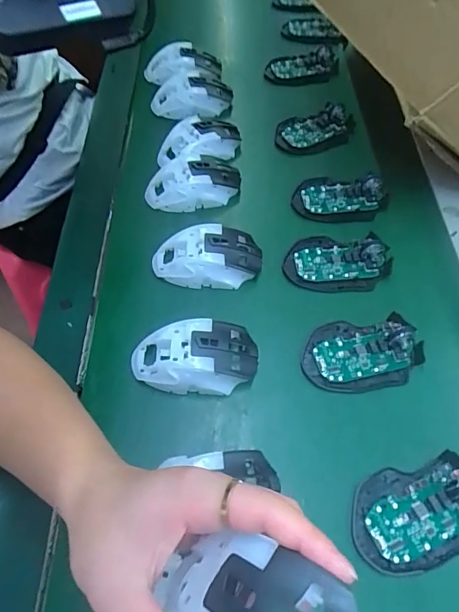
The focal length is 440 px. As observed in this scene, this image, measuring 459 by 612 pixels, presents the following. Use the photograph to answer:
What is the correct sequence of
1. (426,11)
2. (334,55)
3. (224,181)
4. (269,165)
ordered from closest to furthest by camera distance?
(426,11), (224,181), (269,165), (334,55)

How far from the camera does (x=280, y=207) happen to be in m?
0.552

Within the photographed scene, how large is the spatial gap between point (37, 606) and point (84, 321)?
244mm

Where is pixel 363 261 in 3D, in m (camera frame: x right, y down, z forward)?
(0.148, -0.049, 0.484)

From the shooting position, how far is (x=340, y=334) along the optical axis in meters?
0.443

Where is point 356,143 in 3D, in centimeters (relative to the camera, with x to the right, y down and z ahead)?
(17.7, -22.7, 61.2)

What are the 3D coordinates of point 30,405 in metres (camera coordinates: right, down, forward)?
(-0.138, 0.069, 0.304)

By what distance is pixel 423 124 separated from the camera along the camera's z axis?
456mm

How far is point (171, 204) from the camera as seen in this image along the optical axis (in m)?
0.527

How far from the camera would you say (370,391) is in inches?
16.45

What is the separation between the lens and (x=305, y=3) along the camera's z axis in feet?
2.553

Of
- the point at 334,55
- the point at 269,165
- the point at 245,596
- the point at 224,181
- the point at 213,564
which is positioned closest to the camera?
the point at 245,596

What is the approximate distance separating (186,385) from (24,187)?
44.9 cm

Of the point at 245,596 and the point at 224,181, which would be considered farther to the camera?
the point at 224,181

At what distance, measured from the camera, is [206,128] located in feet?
1.865

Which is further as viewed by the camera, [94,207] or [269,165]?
[269,165]

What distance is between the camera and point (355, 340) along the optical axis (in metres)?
0.437

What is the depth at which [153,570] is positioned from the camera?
21.4 centimetres

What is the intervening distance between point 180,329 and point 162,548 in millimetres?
222

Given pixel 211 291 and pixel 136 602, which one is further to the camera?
pixel 211 291

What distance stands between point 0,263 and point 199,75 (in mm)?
483

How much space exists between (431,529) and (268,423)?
0.152 meters

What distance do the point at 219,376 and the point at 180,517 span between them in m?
0.188
